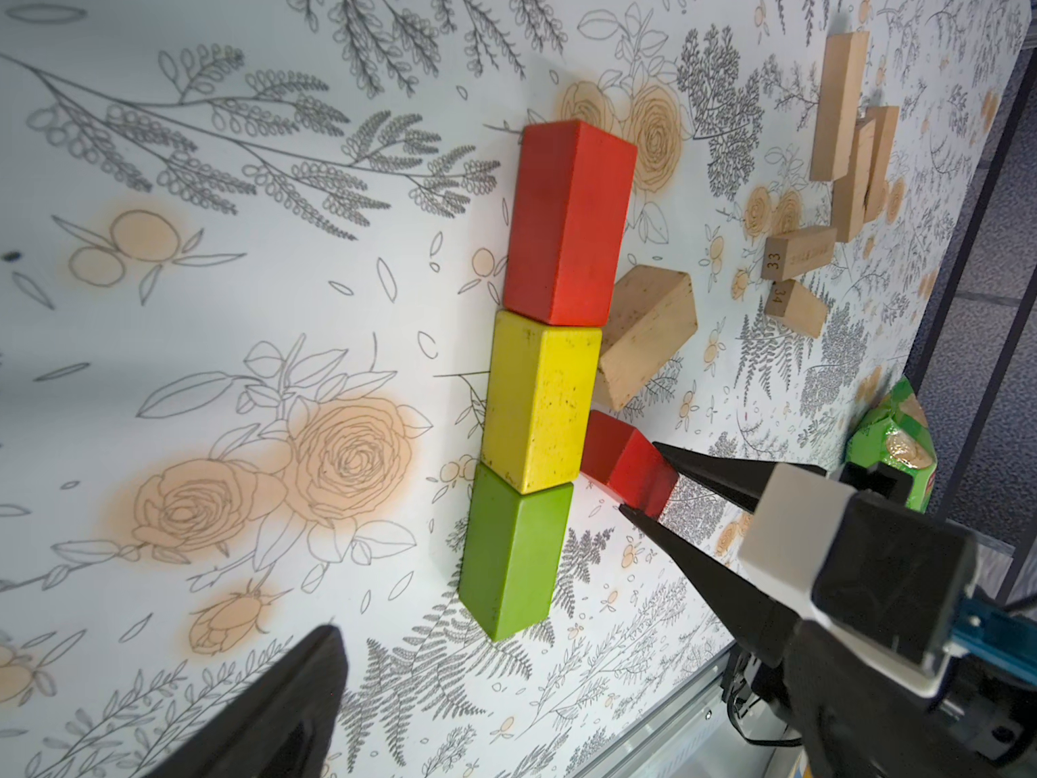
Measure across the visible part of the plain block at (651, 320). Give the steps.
Real size ≈ 5.4 cm
Endpoints: (637, 394), (662, 268)
Size in the image = √((662 − 637)² + (394 − 268)²) = 128 px
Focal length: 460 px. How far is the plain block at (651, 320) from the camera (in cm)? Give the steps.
Distance = focal length × real size ÷ size in the image = 460 × 5.4 ÷ 128 = 19.4 cm
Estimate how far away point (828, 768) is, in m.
0.079
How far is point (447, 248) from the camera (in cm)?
15.3
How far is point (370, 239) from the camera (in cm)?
13.6
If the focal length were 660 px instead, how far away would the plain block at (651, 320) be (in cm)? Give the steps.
Distance = focal length × real size ÷ size in the image = 660 × 5.4 ÷ 128 = 27.8 cm
